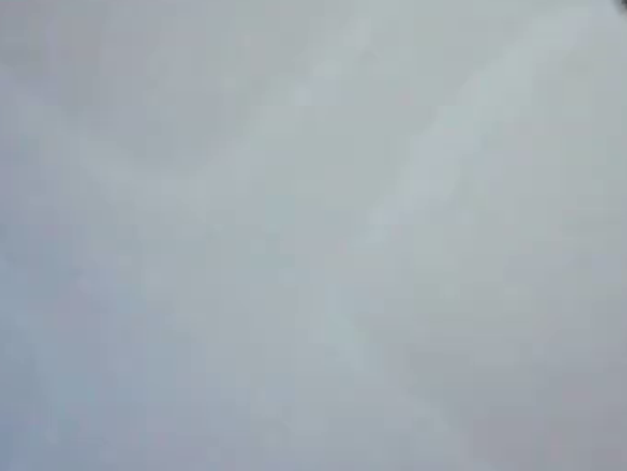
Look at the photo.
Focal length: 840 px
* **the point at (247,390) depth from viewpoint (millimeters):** 223
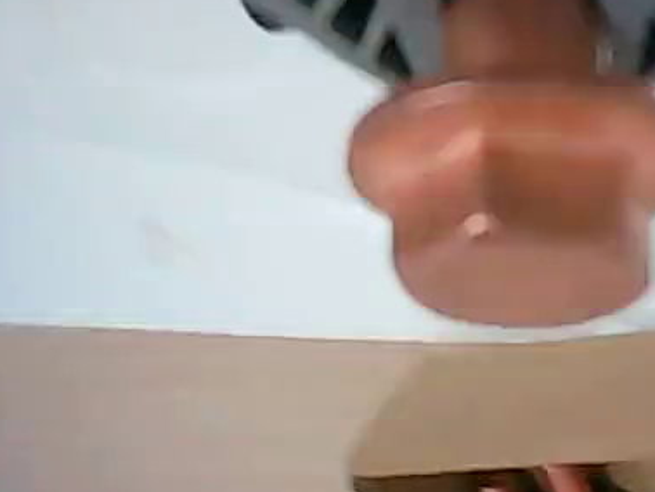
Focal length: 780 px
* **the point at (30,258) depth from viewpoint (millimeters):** 329
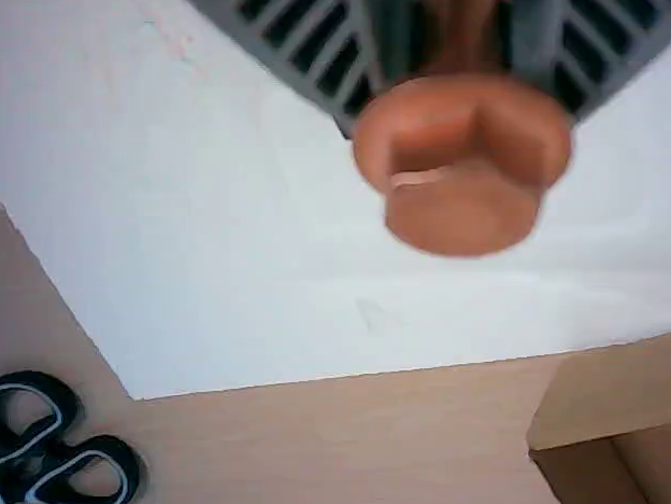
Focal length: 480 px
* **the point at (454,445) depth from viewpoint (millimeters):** 226
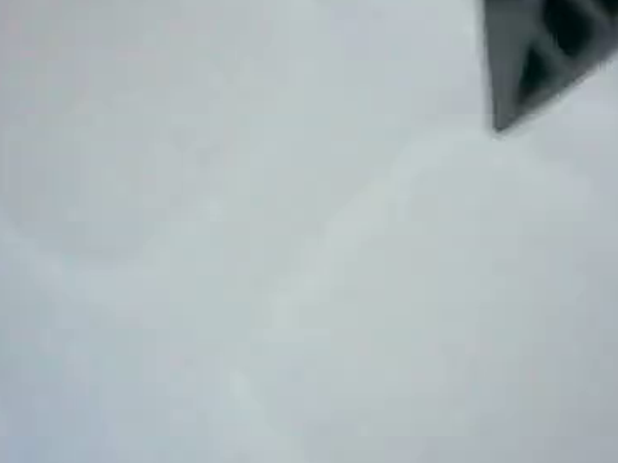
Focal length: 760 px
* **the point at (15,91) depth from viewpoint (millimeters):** 234
